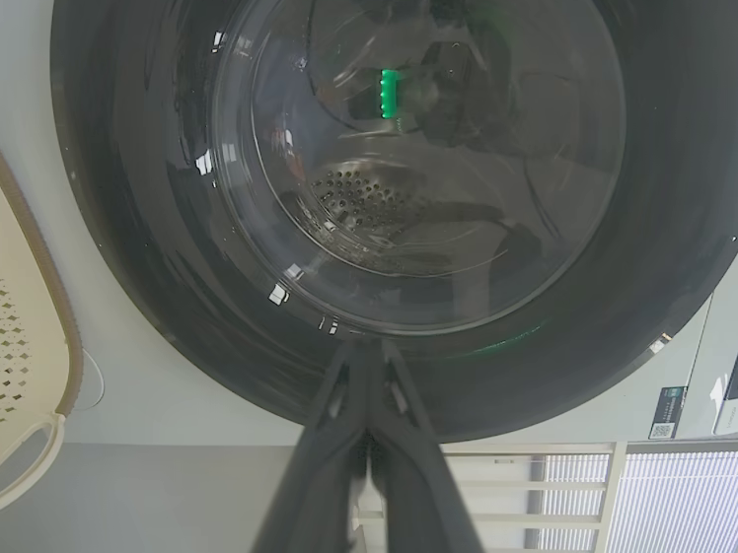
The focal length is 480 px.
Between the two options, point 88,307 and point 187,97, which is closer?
point 187,97

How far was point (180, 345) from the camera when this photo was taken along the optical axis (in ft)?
1.32

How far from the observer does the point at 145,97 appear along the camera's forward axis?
0.33 metres

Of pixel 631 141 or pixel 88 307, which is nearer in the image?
pixel 631 141

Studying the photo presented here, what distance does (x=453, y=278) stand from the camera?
40.0 cm

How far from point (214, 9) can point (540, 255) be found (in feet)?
0.94

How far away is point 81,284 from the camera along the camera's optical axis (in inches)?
17.51

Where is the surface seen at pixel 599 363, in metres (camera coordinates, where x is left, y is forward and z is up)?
(-0.183, 0.369, -0.069)

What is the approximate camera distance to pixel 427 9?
33.1 cm

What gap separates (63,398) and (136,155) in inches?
9.74

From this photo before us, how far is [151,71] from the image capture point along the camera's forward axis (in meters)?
0.32

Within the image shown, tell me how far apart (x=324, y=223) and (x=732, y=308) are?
1.160ft

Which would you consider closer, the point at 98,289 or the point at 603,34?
the point at 603,34

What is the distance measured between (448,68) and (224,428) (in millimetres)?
405

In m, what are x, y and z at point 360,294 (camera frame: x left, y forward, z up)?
(0.005, 0.414, -0.017)

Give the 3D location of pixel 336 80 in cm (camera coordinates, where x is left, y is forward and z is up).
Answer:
(2.2, 35.6, 14.1)

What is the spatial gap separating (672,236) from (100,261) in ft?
1.51

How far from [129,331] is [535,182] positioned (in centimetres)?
38.7

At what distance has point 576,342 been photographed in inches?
14.60

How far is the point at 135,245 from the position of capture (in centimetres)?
36.6

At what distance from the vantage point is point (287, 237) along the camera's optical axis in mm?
407
